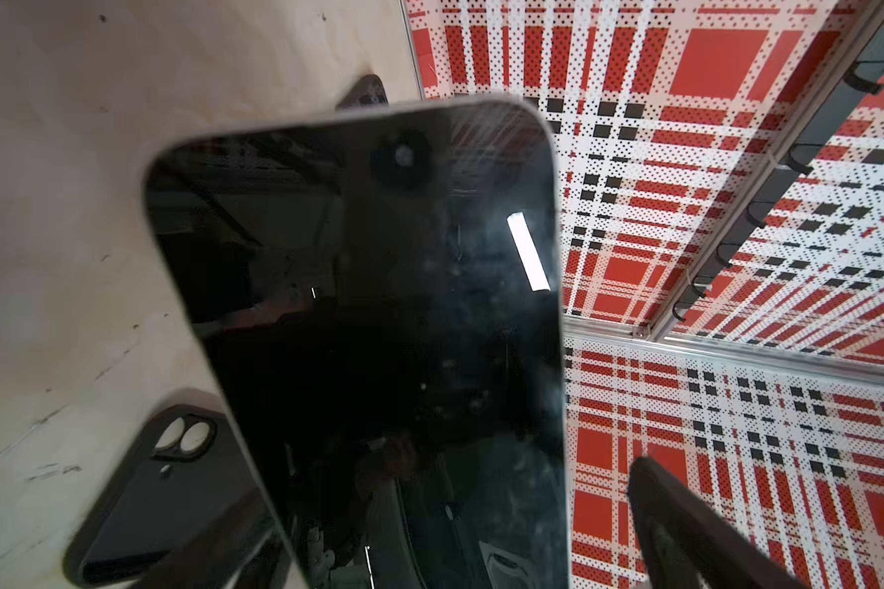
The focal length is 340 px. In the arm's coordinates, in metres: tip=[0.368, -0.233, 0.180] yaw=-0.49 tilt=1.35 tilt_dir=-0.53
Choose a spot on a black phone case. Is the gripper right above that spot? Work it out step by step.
Black phone case: at (158, 505)
Spot straight below the gripper: (465, 480)
Error right in the picture ≈ 0.010 m (as if seen from straight overhead; perspective puts the point's pixel left of the landing spot)
Error up in the picture ≈ -0.089 m
Picture right, in the arm's axes = (cos(yaw), sin(yaw)) = (cos(-0.49), sin(-0.49)) = (0.882, -0.471)
Picture up, in the arm's axes = (-sin(yaw), cos(yaw)) = (0.471, 0.882)
Move = error right × picture right + error up × picture up = 0.010 × (0.882, -0.471) + (-0.089) × (0.471, 0.882) = (-0.033, -0.083) m
Target = tip + move = (0.368, -0.233) + (-0.033, -0.083) = (0.335, -0.316) m
Distance to move = √((-0.033)² + (-0.083)²) = 0.089 m
Lined up (within 0.02 m)? 0.089 ≥ 0.02, so no
